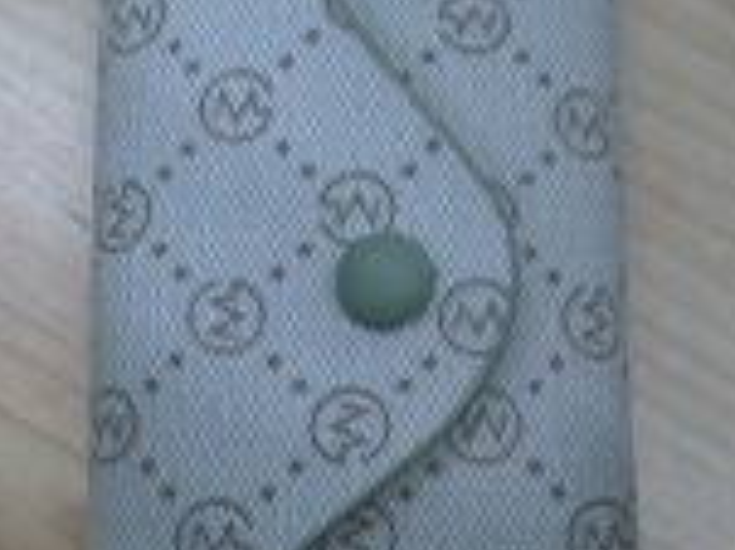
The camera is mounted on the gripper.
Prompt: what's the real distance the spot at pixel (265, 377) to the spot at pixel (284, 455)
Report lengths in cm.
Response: 0.9 cm

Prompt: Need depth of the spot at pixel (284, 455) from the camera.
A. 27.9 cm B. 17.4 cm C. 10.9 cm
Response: C.

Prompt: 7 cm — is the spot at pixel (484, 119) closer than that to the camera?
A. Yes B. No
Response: B.

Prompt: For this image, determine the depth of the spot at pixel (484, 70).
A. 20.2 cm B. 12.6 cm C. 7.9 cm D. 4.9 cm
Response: B.

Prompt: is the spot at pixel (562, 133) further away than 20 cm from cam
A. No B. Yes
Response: A.

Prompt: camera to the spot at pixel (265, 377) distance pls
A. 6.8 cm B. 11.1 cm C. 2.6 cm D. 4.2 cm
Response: B.

